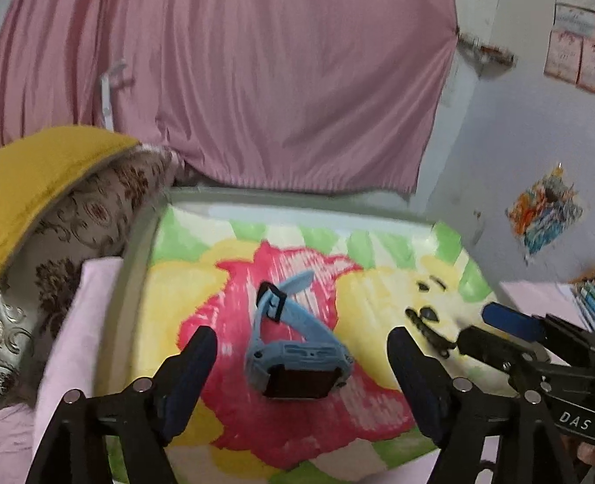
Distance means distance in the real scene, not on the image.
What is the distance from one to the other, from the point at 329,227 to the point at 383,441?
23.1 cm

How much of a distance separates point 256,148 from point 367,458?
4.026 feet

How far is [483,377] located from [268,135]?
1183 millimetres

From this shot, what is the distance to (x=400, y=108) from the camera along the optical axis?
43.49 inches

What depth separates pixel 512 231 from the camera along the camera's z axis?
35.57 inches

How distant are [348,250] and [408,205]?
1.370 m

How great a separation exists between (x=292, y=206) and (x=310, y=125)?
0.978 metres

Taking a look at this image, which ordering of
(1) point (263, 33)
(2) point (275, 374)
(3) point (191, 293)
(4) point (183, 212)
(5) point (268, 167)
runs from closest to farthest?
(2) point (275, 374)
(3) point (191, 293)
(4) point (183, 212)
(1) point (263, 33)
(5) point (268, 167)

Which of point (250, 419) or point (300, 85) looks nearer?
point (250, 419)

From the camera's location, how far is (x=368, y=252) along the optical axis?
0.284 metres

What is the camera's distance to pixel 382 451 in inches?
4.16

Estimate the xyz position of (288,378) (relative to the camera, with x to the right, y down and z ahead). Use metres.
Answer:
(-0.005, 0.067, 0.121)

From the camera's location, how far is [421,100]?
107.7 centimetres

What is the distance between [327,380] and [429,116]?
140.0cm

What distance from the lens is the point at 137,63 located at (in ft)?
2.743

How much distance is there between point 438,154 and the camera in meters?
1.300

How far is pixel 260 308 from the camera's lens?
0.160 meters

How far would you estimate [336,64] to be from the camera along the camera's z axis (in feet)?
3.148

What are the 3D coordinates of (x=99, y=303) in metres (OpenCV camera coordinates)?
(-0.148, 0.043, 0.157)

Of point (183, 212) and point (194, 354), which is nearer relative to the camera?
point (194, 354)

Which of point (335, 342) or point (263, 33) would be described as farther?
point (263, 33)

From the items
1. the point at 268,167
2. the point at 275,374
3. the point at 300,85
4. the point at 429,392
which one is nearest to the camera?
the point at 429,392

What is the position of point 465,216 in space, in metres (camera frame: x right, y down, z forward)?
(0.869, -0.145, 1.199)
